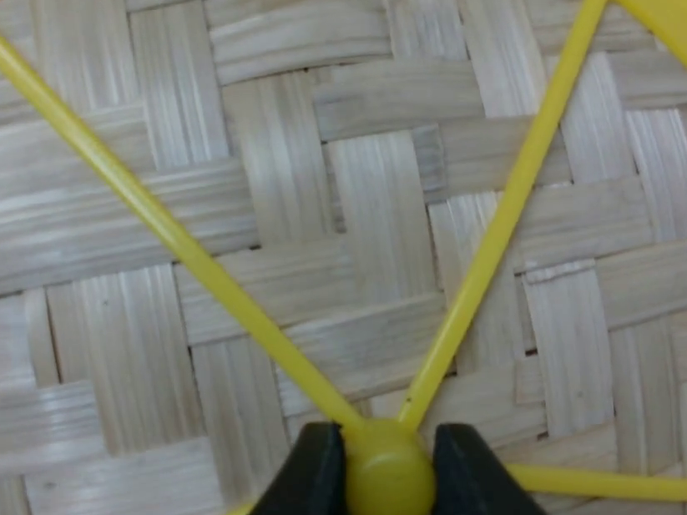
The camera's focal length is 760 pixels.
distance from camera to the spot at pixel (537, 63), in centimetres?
11.8 centimetres

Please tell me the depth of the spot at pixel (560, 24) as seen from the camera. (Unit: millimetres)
120 millimetres

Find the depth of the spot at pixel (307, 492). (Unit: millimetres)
91 millimetres

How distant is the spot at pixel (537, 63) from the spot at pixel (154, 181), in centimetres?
6.1 centimetres

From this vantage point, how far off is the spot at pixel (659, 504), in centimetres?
12.0 centimetres

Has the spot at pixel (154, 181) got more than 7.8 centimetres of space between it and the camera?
Yes

